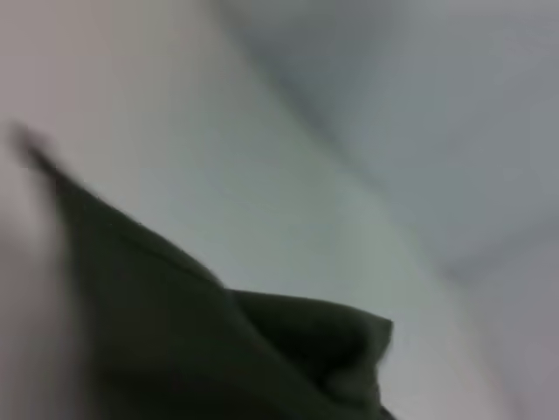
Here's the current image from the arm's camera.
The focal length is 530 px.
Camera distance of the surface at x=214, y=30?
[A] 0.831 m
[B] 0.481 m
[A]
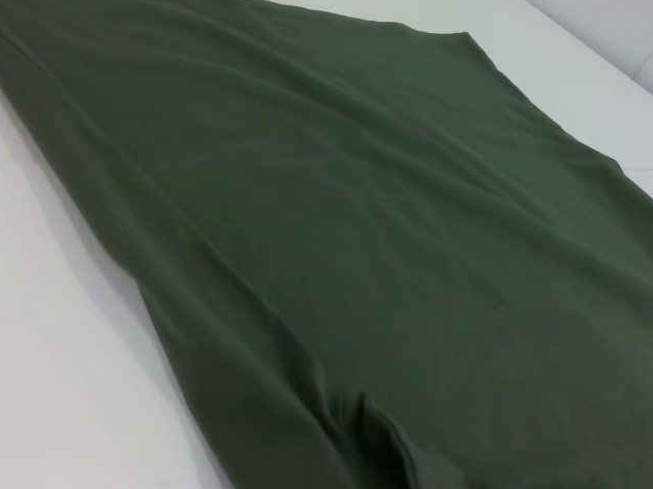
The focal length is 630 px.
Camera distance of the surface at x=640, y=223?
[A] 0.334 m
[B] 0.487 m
[B]
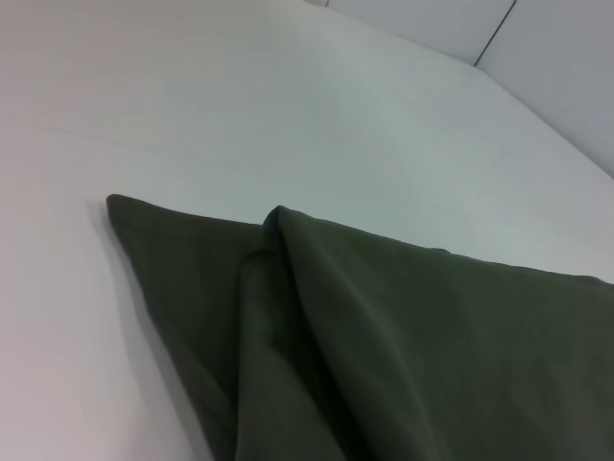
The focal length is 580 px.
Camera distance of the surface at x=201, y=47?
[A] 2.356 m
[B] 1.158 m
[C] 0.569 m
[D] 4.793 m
[C]
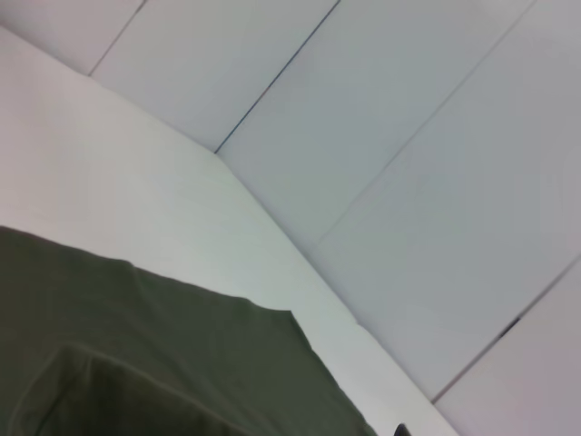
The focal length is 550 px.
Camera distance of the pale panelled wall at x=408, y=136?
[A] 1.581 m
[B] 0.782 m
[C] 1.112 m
[C]
